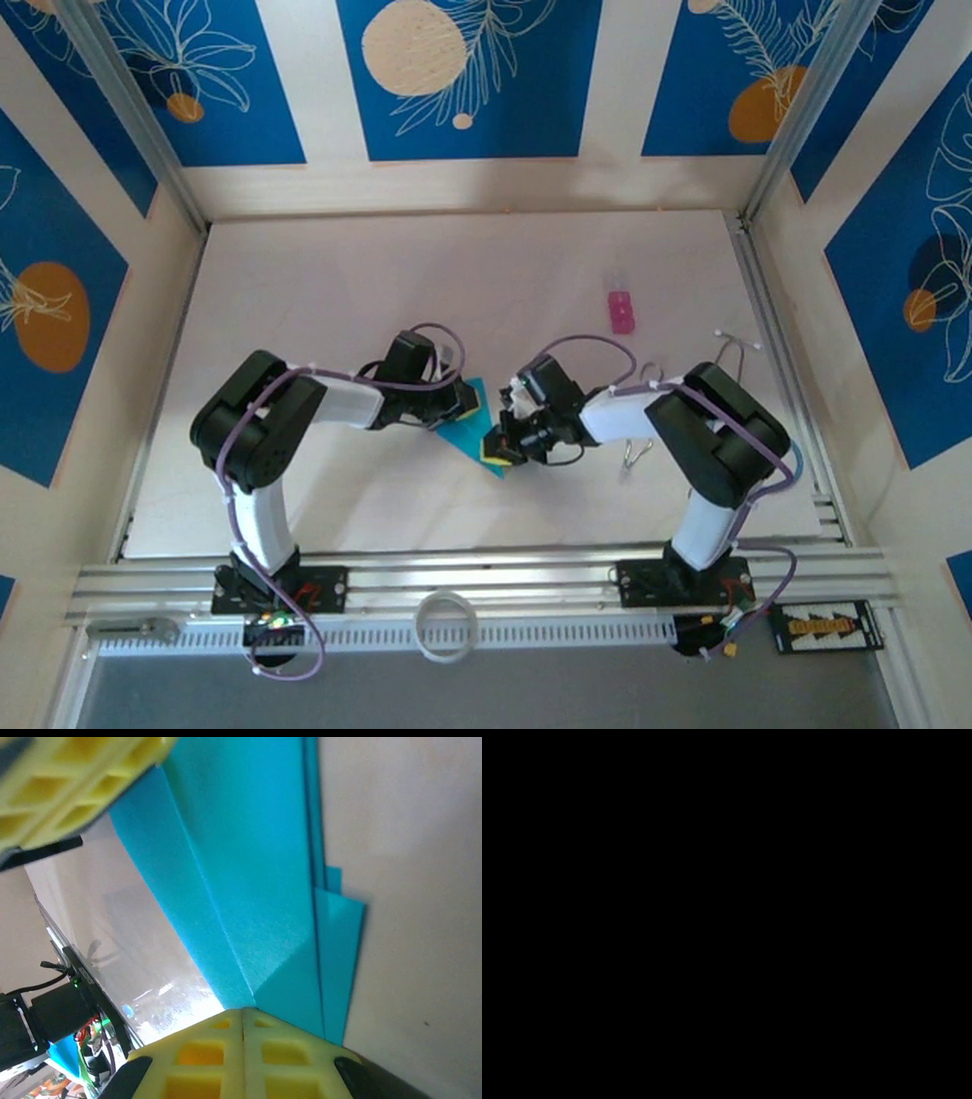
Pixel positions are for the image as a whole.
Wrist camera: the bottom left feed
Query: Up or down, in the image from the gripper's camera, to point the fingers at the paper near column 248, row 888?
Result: up
